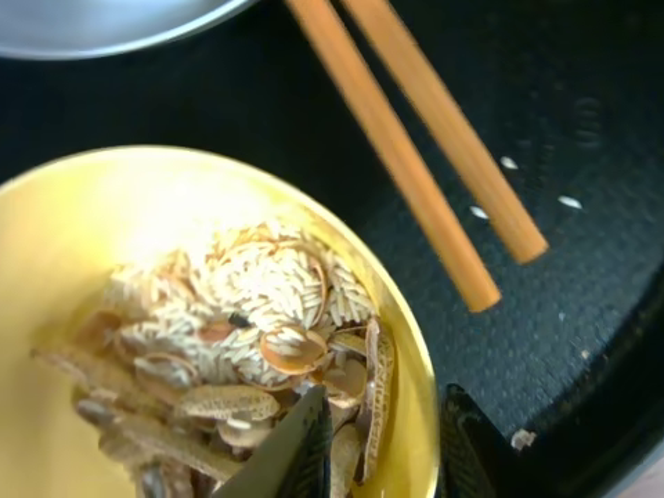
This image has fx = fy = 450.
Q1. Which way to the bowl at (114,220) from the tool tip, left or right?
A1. Pretty sure it's left.

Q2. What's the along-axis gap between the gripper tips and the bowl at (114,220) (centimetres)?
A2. 3.7 centimetres forward.

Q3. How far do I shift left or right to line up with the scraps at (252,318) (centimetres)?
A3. Around 3.7 centimetres left.

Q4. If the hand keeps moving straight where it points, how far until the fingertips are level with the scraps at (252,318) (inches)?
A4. 1.3 inches ahead.

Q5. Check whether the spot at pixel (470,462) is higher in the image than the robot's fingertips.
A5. No.

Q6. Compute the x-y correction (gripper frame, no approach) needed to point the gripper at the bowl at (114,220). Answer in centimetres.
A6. It's 7.1 centimetres left and 2.8 centimetres up.

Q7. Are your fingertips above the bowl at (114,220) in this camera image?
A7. No.

